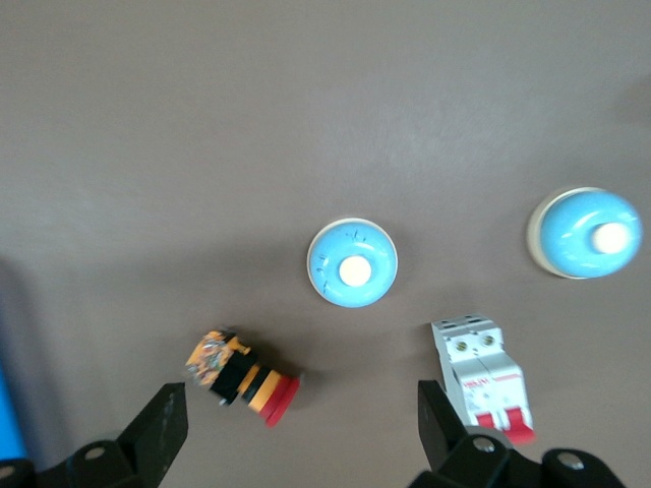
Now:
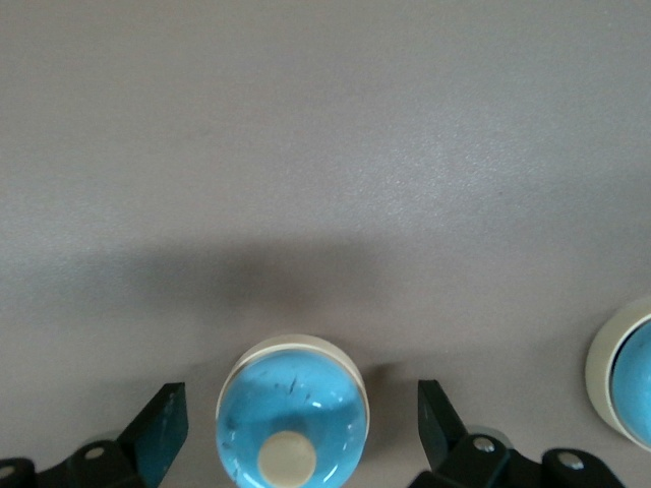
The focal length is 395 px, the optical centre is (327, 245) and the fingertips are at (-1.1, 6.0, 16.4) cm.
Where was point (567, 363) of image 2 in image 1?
[515, 230]
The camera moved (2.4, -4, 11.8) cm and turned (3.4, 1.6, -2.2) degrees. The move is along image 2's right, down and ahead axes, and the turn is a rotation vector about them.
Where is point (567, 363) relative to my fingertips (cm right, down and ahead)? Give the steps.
In image 1: (515, 230)
Lens distortion: small
With the camera's turn undone = (515, 230) rotated by (-3.4, -1.6, 2.2) degrees = (502, 260)
Shift in y = 260 − 363 = -103 px
Pixels from centre = 260 − 245 = 15 px
Depth = (focal length × move down − pixels from centre × move ahead) ÷ shift = (395 × (-4) − 15 × 11.8) ÷ (-103) = (-1580 − 177) ÷ (-103) = -1757 ÷ (-103) = 17.1 cm
Right of the camera = (x − centre x) × depth ÷ focal length = (567 − 327) × 17.1 ÷ 395 = 10.4 cm
Down from the camera = (y − centre y) × depth ÷ focal length = (363 − 245) × 17.1 ÷ 395 = 5.1 cm
Offset = (right, down, depth) − fingertips = (10.4, 5.1, 17.1) − (-1.1, 6.0, 16.4) = (11.5, -0.9, 0.7) cm
Would the fingertips close on that exact spot? no
